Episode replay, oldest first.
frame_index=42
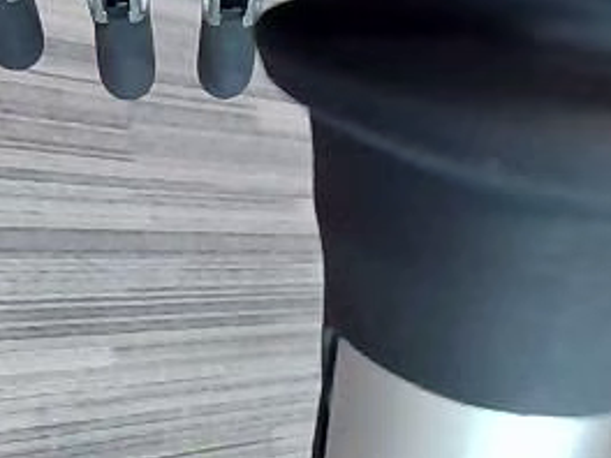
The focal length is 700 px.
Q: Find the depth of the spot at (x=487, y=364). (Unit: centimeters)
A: 7.0
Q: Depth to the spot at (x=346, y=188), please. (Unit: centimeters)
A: 7.2
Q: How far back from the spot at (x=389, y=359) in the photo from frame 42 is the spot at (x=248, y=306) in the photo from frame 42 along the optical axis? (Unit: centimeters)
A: 61.0
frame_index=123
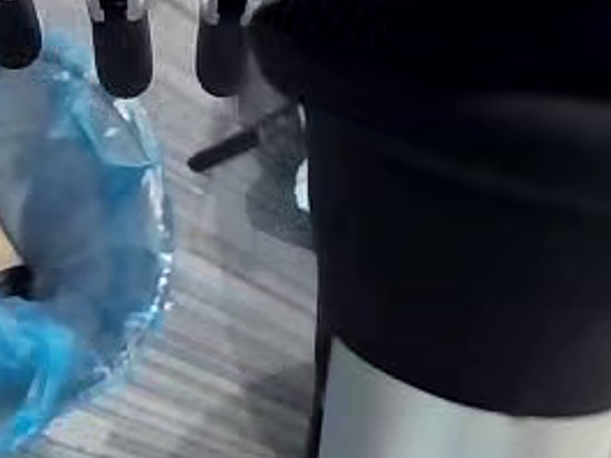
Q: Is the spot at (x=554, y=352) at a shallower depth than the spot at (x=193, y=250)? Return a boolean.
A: True
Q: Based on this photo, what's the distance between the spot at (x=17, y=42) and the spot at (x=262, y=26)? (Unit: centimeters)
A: 10.8
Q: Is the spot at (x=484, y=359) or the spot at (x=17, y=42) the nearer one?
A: spot at (x=484, y=359)
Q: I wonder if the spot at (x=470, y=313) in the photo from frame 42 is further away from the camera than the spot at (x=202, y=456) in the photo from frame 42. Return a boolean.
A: False
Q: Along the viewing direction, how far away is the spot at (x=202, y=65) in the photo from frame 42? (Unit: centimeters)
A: 17.4
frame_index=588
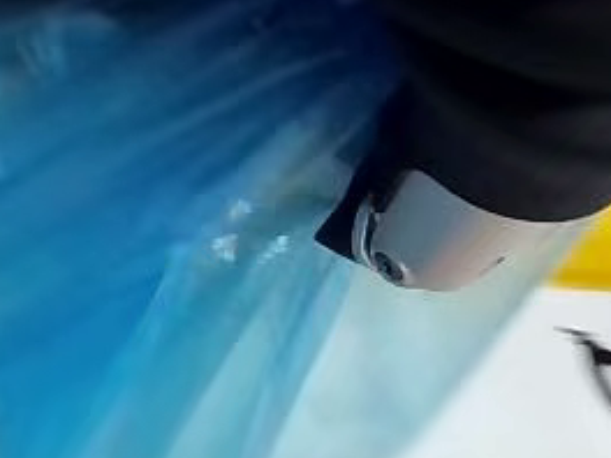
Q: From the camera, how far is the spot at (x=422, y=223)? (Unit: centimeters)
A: 9.5
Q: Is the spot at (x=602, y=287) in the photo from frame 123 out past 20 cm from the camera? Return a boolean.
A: False
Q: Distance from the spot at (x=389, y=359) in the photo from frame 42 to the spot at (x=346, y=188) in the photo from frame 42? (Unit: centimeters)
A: 1.9
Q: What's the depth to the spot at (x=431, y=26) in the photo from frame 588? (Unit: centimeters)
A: 7.4
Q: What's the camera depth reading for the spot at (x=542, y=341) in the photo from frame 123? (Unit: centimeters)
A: 6.8
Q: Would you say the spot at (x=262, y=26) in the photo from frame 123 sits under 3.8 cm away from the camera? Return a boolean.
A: False
